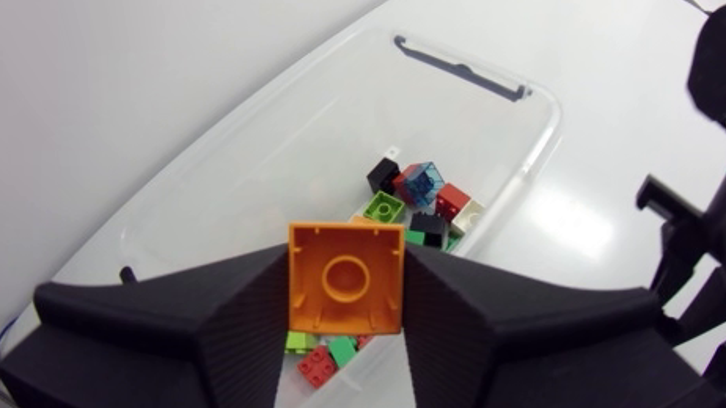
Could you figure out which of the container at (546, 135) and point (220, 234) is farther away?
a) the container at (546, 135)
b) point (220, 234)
b)
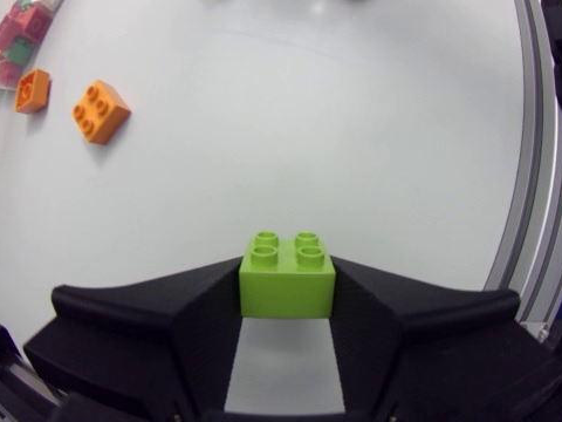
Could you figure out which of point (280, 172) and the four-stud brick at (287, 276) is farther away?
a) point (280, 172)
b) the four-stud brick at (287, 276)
a)
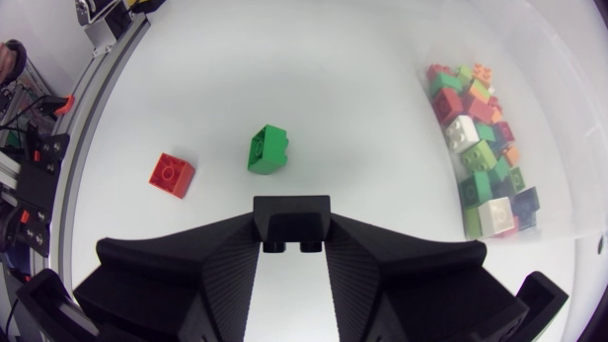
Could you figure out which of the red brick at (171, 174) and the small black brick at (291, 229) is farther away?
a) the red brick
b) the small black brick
a)
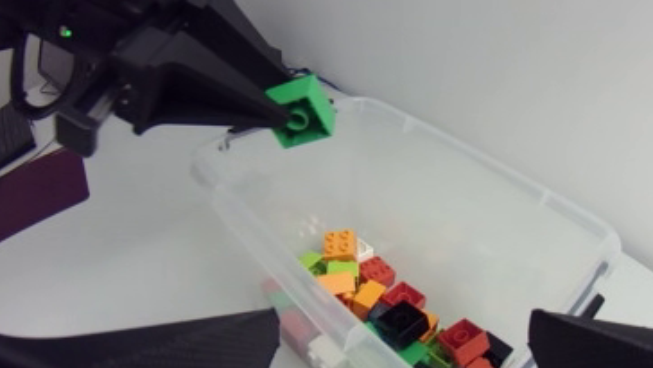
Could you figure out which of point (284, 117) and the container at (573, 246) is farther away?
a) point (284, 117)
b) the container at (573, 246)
b)
